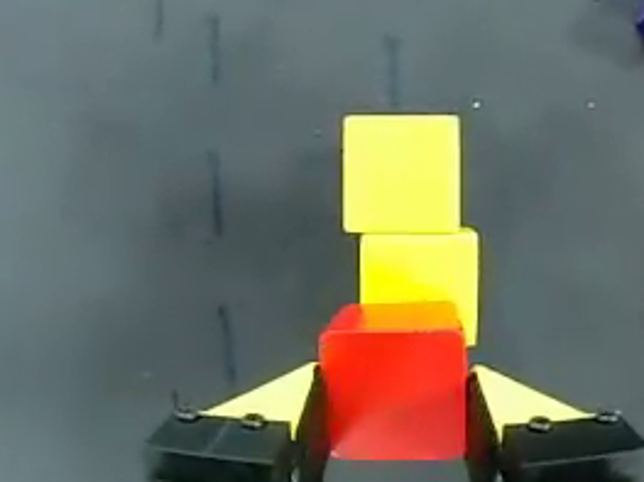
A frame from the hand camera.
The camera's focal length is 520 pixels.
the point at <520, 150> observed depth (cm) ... 20.3
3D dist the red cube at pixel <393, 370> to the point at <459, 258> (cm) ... 4.0
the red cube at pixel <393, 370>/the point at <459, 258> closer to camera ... red cube at pixel <393, 370>
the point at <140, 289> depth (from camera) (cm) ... 24.4
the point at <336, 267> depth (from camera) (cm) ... 22.3
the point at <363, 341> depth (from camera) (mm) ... 103
